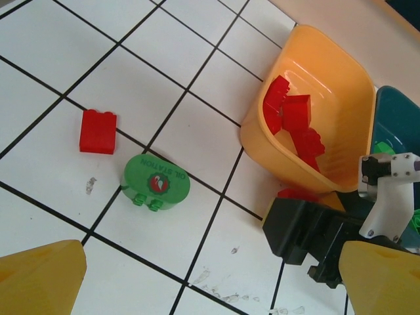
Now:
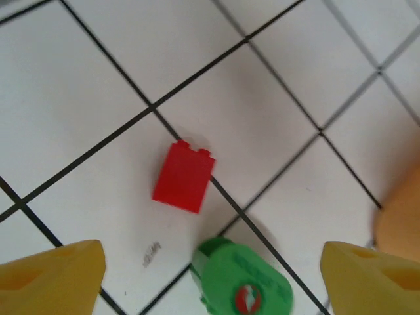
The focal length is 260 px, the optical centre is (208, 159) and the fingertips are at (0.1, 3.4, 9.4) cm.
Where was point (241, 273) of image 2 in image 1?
[149, 170]
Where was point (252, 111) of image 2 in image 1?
[135, 86]
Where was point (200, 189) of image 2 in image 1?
[111, 135]
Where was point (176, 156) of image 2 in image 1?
[89, 118]
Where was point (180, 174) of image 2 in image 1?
[94, 128]
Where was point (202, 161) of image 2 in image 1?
[108, 117]
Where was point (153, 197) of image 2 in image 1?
[80, 149]
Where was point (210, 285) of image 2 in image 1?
[133, 181]
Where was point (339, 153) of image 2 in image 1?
[203, 100]
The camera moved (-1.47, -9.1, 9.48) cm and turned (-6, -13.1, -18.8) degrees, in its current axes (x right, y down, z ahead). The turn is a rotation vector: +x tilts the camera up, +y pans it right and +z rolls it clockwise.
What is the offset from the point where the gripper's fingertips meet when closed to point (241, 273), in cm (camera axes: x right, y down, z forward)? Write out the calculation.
In image 1: (149, 170)
Lens distortion: small
Corrected for the turn = (149, 170) rotated by (6, 13.1, 18.8) degrees = (212, 134)
Parallax in y = 134 - 273 = -139 px
Pixels from centre = 134 - 159 = -25 px
Depth = (focal length * move down - pixels from centre * move ahead) / parallax = (260 * (-9.1) - (-25) * 9.48) / (-139) = (-2366 - (-237)) / (-139) = -2129 / (-139) = 15.3 cm
Right of the camera = (x - centre x) * depth / focal length = (241 - 208) * 15.3 / 260 = 1.9 cm
Down from the camera = (y - centre y) * depth / focal length = (273 - 159) * 15.3 / 260 = 6.7 cm
From the fingertips = (right, down, depth) - fingertips = (1.9, 6.7, 15.3) - (0.1, 3.4, 9.4) = (1.8, 3.3, 5.9) cm
Would the fingertips close on that exact spot? no
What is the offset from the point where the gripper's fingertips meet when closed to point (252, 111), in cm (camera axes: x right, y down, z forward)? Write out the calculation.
In image 1: (135, 86)
Lens distortion: small
Corrected for the turn = (135, 86) rotated by (6, 13.1, 18.8) degrees = (226, 48)
Parallax in y = 48 - 111 = -63 px
Pixels from centre = 48 - 159 = -111 px
Depth = (focal length * move down - pixels from centre * move ahead) / parallax = (260 * (-9.1) - (-111) * 9.48) / (-63) = (-2366 - (-1052.28)) / (-63) = -1313.72 / (-63) = 20.9 cm
Right of the camera = (x - centre x) * depth / focal length = (252 - 208) * 20.9 / 260 = 3.5 cm
Down from the camera = (y - centre y) * depth / focal length = (111 - 159) * 20.9 / 260 = -3.9 cm
From the fingertips = (right, down, depth) - fingertips = (3.5, -3.9, 20.9) - (0.1, 3.4, 9.4) = (3.4, -7.3, 11.5) cm
Would the fingertips close on that exact spot? no
